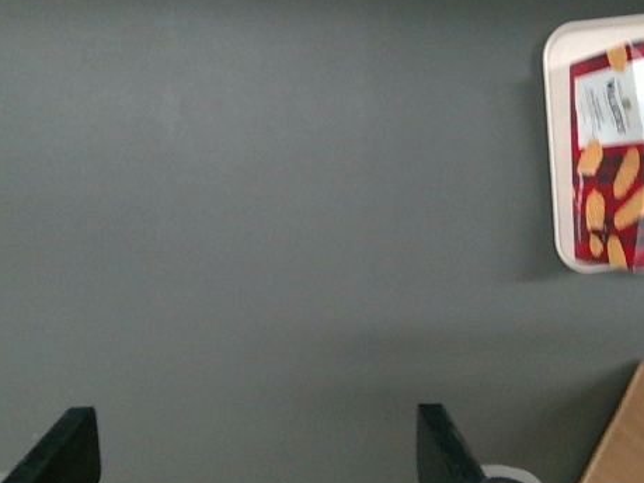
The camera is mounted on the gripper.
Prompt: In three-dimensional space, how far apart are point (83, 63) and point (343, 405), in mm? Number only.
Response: 471

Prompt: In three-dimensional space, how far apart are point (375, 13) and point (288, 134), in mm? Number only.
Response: 157

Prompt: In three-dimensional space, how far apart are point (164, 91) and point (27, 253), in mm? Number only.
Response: 235

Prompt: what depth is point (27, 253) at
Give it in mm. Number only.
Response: 584

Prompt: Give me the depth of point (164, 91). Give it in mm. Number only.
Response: 575

